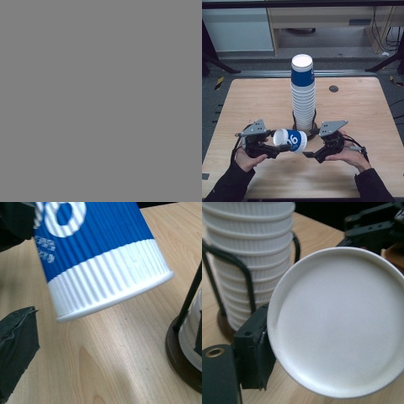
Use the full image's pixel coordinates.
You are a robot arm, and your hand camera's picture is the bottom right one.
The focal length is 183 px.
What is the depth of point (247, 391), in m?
0.196
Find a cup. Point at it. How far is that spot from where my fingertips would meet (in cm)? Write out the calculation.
Where the fingertips would meet: at (337, 313), depth ≈ 11.2 cm
Cup: at (344, 322), depth ≈ 7.3 cm
Forward = object depth - fingertip depth = 7.3 - 11.2 = -3.9 cm
Right of the fingertips ≈ -0.1 cm
Down from the fingertips ≈ 0.1 cm
Straight-line distance = √(forward² + right² + down²) = √((-3.9)² + (-0.1)² + 0.1²) = 3.9 cm
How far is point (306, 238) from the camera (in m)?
0.473
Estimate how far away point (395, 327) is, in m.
0.071
